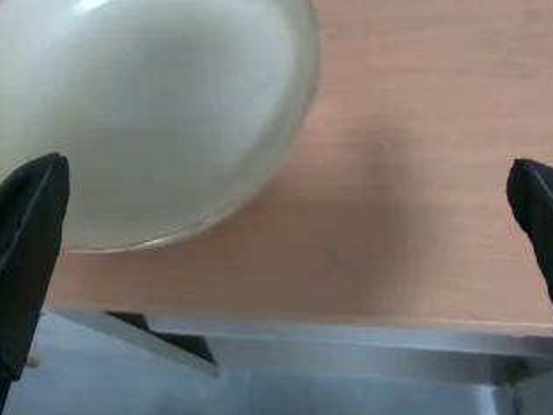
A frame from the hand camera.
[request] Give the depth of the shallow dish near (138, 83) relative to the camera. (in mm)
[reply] 246
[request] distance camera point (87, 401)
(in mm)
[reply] 1000
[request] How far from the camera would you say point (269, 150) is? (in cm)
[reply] 21.3
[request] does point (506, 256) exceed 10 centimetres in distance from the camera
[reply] yes
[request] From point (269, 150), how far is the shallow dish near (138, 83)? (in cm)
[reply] 7.3
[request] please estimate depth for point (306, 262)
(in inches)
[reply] 8.4
